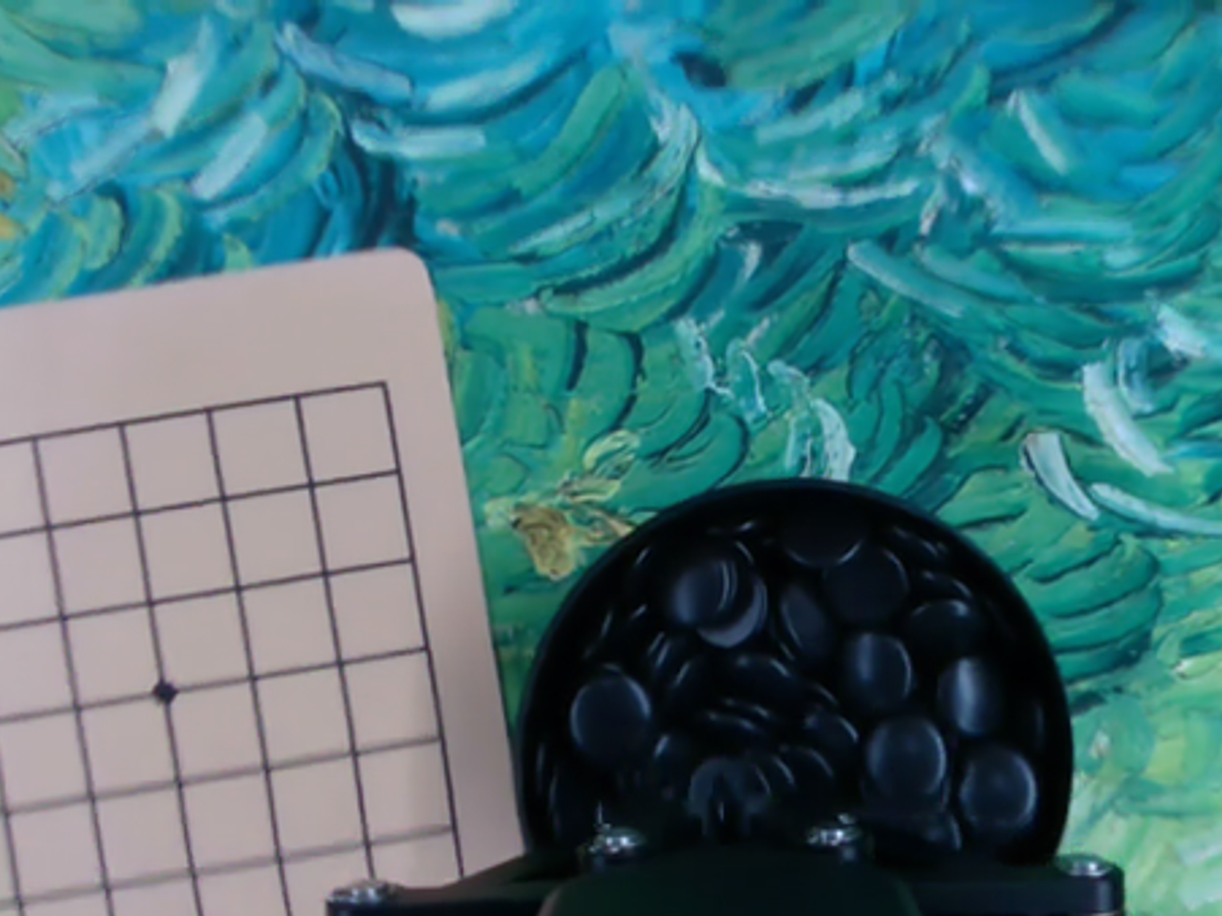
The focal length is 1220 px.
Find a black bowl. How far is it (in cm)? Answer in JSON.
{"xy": [797, 662], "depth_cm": 29.5}
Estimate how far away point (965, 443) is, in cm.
33.3
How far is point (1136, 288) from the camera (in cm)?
33.7
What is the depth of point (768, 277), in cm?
33.2
